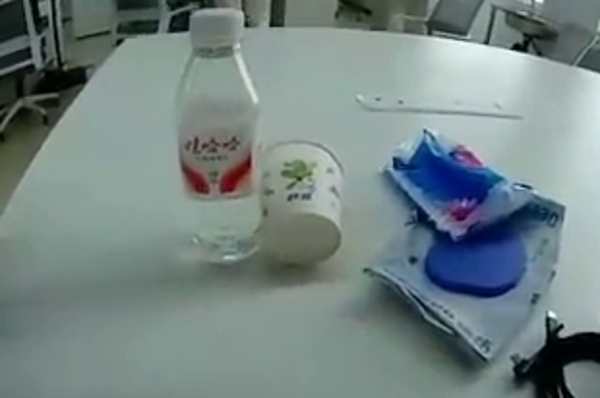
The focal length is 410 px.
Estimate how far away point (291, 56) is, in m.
0.72
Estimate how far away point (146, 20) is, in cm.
211.5
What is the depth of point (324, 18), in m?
2.87
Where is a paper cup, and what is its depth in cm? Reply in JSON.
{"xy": [302, 174], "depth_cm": 28.5}
